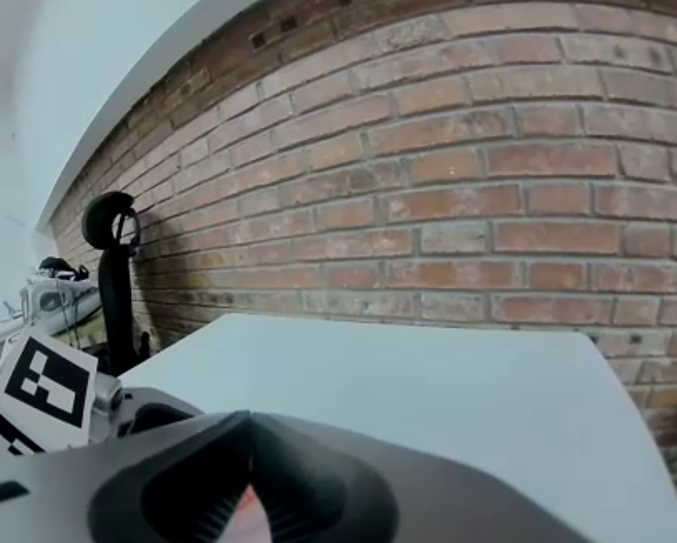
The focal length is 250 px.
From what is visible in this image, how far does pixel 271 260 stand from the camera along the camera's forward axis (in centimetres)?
54.8

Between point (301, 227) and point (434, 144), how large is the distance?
280 mm

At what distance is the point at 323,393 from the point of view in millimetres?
320

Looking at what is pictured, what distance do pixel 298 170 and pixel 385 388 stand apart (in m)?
0.41

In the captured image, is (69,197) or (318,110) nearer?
(318,110)

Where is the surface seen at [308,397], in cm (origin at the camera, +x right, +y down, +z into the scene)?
(-3.4, 17.0, 31.7)

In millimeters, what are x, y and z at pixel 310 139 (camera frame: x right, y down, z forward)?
(-43, -249, 449)

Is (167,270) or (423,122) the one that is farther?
(167,270)

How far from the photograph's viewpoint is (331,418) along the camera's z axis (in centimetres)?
27.6

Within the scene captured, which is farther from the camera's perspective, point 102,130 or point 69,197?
point 69,197

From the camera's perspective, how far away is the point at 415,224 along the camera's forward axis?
0.43m

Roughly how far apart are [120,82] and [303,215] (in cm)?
57.1

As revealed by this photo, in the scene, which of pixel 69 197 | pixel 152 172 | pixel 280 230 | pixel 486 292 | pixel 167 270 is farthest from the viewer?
pixel 69 197

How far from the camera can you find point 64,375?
0.277 feet

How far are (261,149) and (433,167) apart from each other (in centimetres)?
32.9

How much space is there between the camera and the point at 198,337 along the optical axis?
506mm

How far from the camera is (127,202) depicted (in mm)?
536

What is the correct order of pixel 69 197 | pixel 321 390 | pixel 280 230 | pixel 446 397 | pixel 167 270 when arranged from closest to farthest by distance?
pixel 446 397 → pixel 321 390 → pixel 280 230 → pixel 167 270 → pixel 69 197

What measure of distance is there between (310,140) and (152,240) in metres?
0.63

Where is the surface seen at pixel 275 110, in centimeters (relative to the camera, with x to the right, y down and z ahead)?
(-10.9, -32.5, 45.2)

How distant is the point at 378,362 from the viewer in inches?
15.02

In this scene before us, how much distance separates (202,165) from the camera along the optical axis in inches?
21.32

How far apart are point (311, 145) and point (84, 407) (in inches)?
19.62
